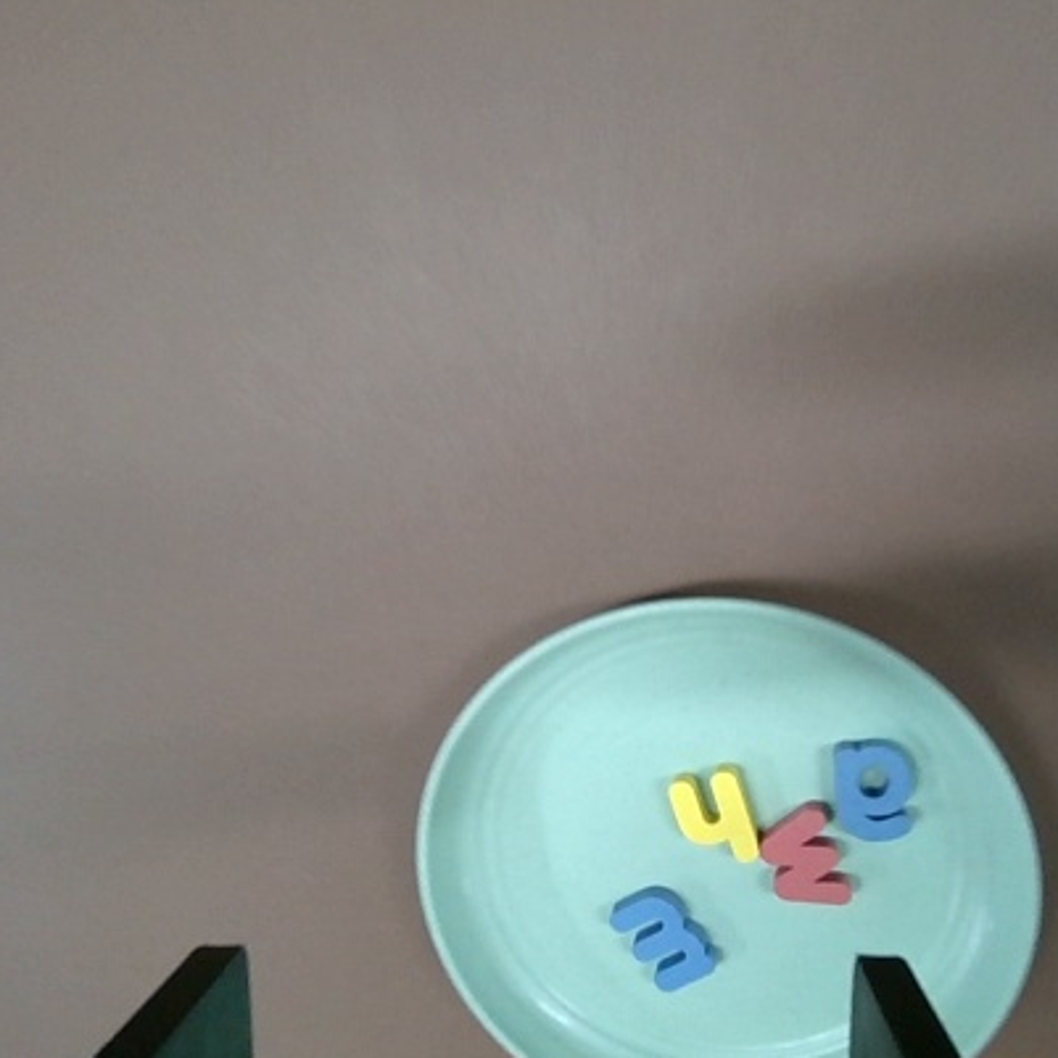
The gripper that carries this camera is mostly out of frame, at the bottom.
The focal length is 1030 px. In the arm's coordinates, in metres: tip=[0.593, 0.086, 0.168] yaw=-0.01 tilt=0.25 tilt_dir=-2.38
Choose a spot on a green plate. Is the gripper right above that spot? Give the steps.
Green plate: at (547, 821)
Going straight down, the gripper lands at: (682, 675)
Offset right in the image ≈ -0.048 m
Offset up in the image ≈ -0.056 m
Image right, in the arm's axes = (cos(yaw), sin(yaw)) = (cos(-0.01), sin(-0.01)) = (1.000, -0.010)
Image up, in the arm's axes = (-sin(yaw), cos(yaw)) = (0.010, 1.000)
Move = offset right · image right + offset up · image up = -0.048 · (1.000, -0.010) + (-0.056) · (0.010, 1.000) = (-0.049, -0.056) m
New position = tip + move = (0.593, 0.086) + (-0.049, -0.056) = (0.544, 0.030) m
Length of the move = √((-0.049)² + (-0.056)²) = 0.074 m
Lined up (within 0.02 m)? 0.074 ≥ 0.02, so no
